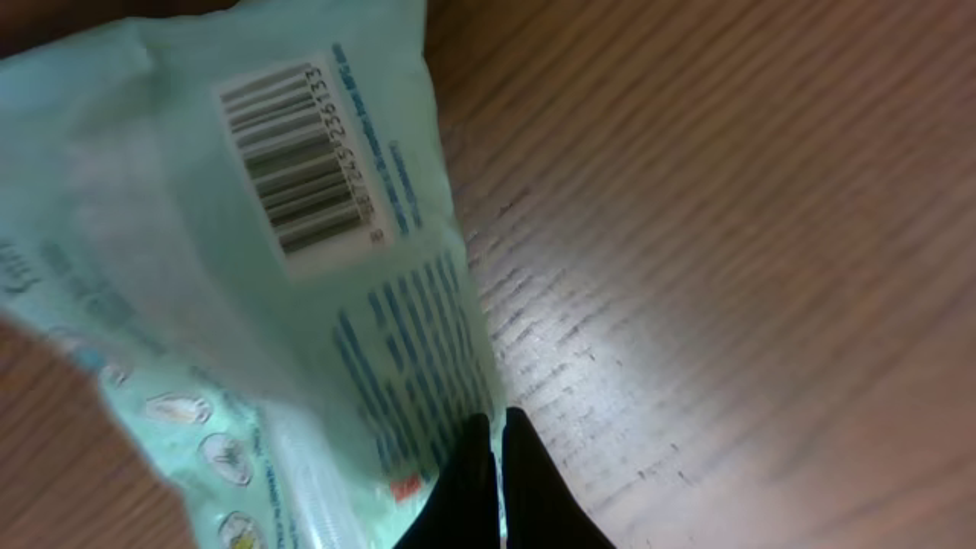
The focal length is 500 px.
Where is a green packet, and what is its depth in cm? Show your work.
Location: (235, 266)
Edges: (34, 329), (462, 241)
Size in pixels = sqrt((462 - 34)^2 + (329 - 241)^2) = 437 px
True size ≈ 8.4 cm
Depth = focal length * true size / size in pixels = 500 * 8.4 / 437 = 9.6 cm
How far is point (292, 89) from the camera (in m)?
0.08
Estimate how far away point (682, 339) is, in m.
0.12
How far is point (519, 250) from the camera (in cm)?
10.8
